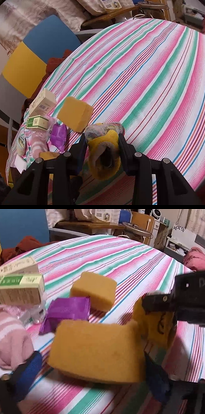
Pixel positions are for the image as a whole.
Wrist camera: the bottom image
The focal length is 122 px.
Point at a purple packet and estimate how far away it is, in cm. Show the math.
Location: (68, 313)
Opposite edges: (44, 317), (90, 309)
Size in pixels = sqrt((90 - 44)^2 + (317 - 309)^2) = 47 px
Real size: about 5.8 cm
Distance = focal length * real size / size in pixels = 122 * 5.8 / 47 = 15.1 cm
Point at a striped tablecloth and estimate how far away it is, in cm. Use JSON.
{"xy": [112, 262], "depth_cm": 30.8}
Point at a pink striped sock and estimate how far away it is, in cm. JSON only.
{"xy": [7, 339], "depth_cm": 9.8}
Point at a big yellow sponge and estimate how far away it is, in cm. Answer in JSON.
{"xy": [96, 350], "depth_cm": 8.8}
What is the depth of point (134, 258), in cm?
35.2
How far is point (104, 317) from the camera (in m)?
0.18
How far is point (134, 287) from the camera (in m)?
0.24
